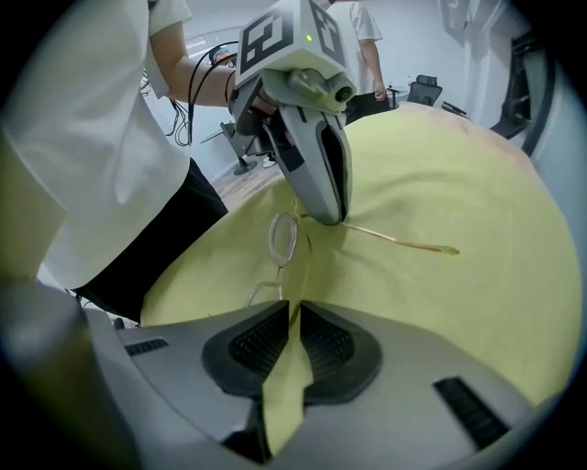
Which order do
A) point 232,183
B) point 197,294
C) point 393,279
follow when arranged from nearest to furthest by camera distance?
point 393,279 → point 197,294 → point 232,183

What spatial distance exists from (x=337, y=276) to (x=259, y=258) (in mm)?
85

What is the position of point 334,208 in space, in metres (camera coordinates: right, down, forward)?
(0.035, -0.020, 0.117)

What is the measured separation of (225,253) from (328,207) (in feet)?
0.465

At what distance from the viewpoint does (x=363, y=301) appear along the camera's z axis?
3.77 inches

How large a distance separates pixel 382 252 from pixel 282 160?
0.121 m

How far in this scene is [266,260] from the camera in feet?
0.473

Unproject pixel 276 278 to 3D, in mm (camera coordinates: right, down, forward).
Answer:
(-18, 46, 129)

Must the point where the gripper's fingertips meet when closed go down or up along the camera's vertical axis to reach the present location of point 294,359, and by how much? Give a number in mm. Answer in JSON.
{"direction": "down", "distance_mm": 60}

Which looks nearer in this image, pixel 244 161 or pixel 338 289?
pixel 338 289

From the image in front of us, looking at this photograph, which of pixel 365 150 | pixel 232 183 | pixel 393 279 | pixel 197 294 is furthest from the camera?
pixel 232 183

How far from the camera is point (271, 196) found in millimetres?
202

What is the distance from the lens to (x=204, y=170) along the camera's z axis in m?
1.963

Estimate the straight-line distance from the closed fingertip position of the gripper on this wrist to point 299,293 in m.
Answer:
0.015

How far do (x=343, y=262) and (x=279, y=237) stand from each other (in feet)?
0.247

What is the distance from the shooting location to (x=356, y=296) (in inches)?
3.93

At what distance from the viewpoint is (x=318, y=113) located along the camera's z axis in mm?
105

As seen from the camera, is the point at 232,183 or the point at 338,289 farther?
the point at 232,183

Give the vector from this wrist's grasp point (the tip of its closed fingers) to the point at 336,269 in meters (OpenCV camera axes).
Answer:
(0.044, -0.019, 0.011)

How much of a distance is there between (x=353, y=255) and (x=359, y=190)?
0.087 m

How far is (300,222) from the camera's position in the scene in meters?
0.158

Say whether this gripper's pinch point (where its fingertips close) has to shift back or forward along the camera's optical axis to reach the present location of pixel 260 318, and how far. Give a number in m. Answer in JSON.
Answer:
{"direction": "back", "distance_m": 0.031}

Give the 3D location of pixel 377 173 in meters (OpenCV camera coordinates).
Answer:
(0.116, -0.082, 0.166)

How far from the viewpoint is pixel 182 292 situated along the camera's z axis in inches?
6.13

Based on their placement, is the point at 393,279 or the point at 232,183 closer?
the point at 393,279

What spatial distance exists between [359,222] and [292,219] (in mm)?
77

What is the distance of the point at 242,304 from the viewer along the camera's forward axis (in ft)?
0.409
